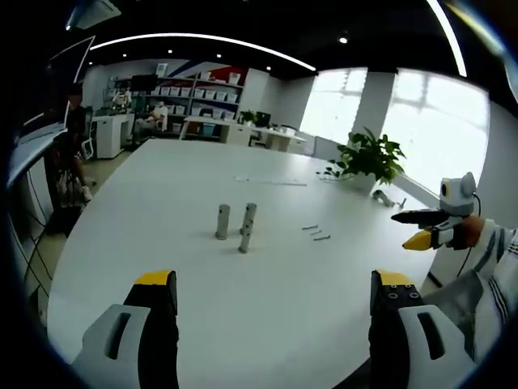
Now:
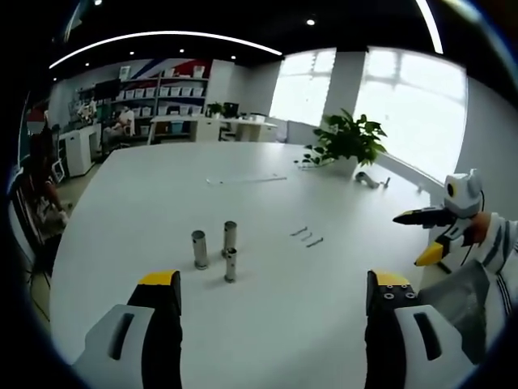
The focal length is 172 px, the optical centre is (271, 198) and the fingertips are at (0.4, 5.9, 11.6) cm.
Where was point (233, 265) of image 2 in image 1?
[248, 238]
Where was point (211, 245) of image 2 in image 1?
[232, 223]
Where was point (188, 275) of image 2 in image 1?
[208, 242]
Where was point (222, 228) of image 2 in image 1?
[244, 209]
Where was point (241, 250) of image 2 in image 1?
[256, 233]
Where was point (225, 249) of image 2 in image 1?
[243, 226]
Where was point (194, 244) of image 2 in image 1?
[219, 214]
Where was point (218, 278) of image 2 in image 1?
[233, 248]
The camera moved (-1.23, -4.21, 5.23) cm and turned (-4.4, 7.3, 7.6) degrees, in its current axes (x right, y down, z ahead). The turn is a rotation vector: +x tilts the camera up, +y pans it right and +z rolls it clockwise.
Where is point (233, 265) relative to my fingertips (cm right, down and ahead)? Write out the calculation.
Match in image 1: (248, 238)
Lens distortion: too large to triangulate
Estimated depth ≈ 21.2 cm
Right of the camera ≈ -5.0 cm
Down from the camera ≈ 8.9 cm
From the fingertips = (right, down, depth) - fingertips = (-5.0, 8.9, 21.2) - (0.4, 5.9, 11.6) = (-5.4, 3.0, 9.6) cm
Between the fingers? no
